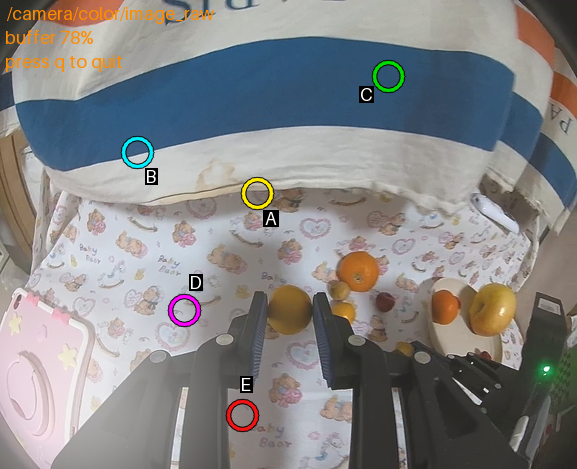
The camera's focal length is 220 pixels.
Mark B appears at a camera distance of 5.0 in.
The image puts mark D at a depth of 8.1 in.
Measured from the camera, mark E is 5.6 in away.
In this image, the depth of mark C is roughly 4.0 in.
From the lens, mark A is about 8.8 in away.
